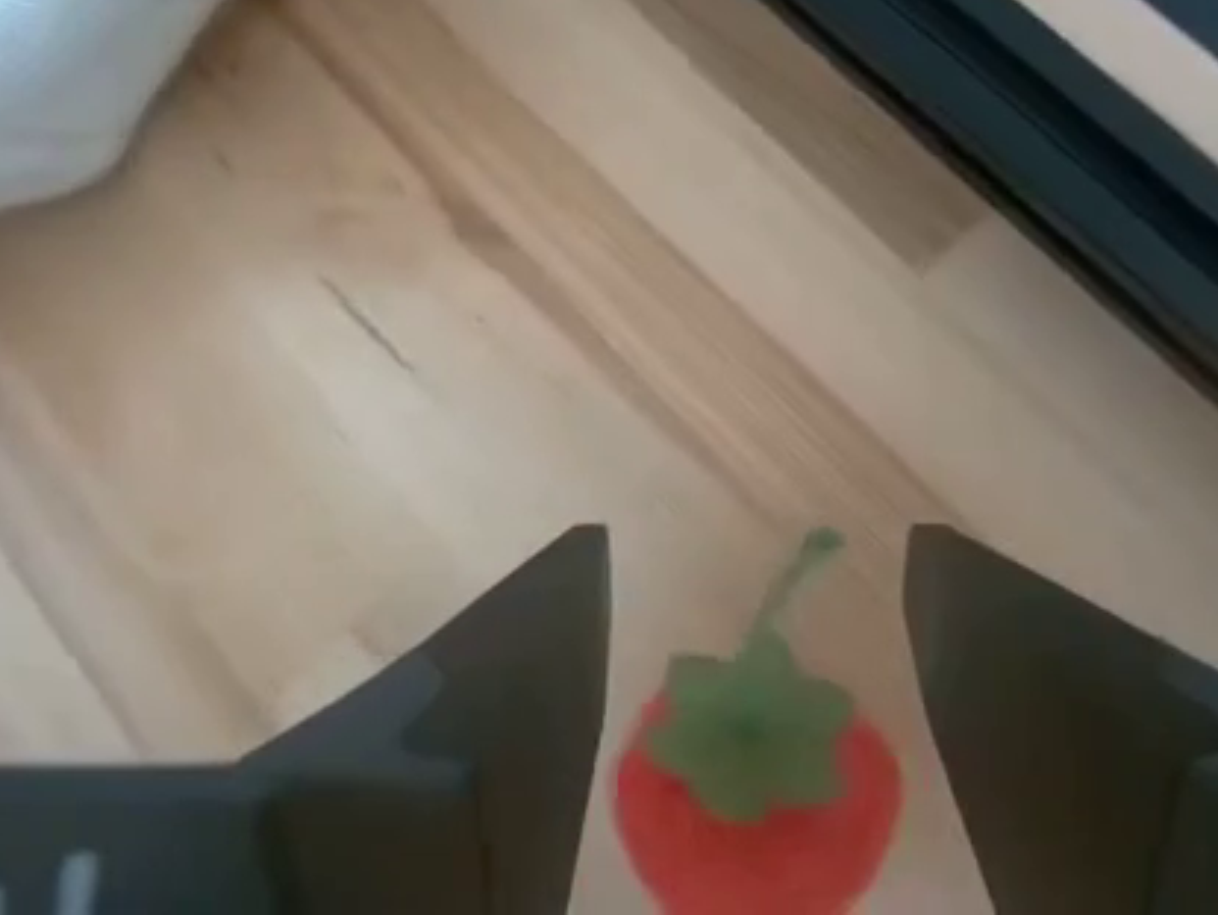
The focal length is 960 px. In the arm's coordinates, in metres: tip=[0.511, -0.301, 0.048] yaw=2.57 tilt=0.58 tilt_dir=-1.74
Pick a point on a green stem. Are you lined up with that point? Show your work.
Green stem: pixel (760, 772)
Spot straight below the gripper: (819, 550)
Gap right in the image: about -0.003 m
Gap up in the image: about -0.028 m
Image right, in the arm's axes = (cos(yaw), sin(yaw)) = (cos(2.57), sin(2.57)) = (-0.841, 0.541)
Image up, in the arm's axes = (-sin(yaw), cos(yaw)) = (-0.541, -0.841)
Move = gap right * image right + gap up * image up = -0.003 * (-0.841, 0.541) + (-0.028) * (-0.541, -0.841) = (0.018, 0.022) m
Goal = tip + move = (0.511, -0.301) + (0.018, 0.022) = (0.529, -0.279) m
Distance to move = sqrt(0.018^2 + 0.022^2) = 0.028 m
Lined up (within 0.02 m)? 0.028 >= 0.02, so no
